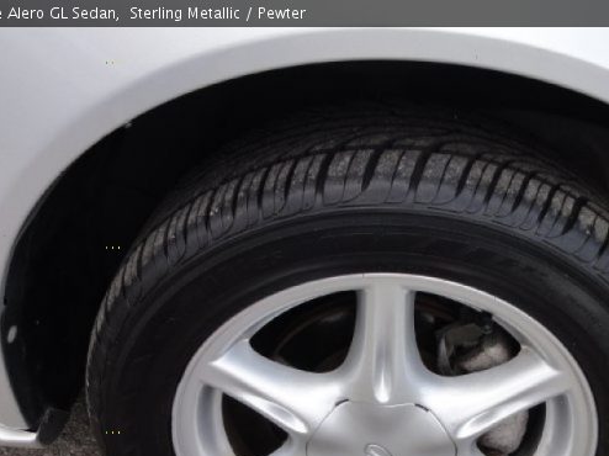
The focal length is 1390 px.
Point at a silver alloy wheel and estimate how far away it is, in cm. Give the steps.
Position in the image: (382, 436)
Edges: (175, 433), (593, 444)
Apparent span = sqrt((593 - 175)^2 + (444 - 433)^2) = 418 px
True span: about 45.2 cm
Depth = focal length * true span / apparent span = 1390 * 45.2 / 418 = 150.3 cm
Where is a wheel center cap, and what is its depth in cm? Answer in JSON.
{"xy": [381, 455], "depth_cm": 150.7}
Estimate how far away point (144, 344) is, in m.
1.418
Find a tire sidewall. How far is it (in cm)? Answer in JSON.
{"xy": [386, 249], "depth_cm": 134.6}
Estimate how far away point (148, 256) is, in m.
1.390
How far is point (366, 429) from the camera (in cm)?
149.4
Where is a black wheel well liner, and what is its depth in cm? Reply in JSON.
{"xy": [555, 117], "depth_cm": 147.1}
